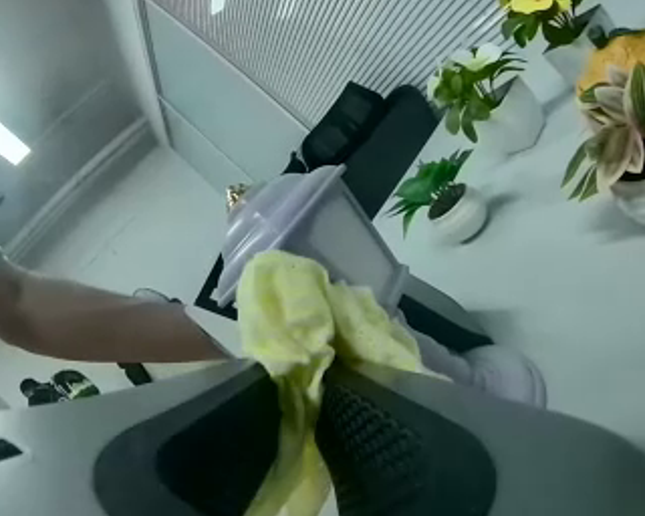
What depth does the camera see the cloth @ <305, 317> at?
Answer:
0.10 meters
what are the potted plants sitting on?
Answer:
a white tabletop
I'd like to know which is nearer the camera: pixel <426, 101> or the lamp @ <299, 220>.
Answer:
The lamp @ <299, 220>
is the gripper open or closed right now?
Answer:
It's mostly closed, pinching a yellow cloth.
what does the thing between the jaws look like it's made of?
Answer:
soft fabric
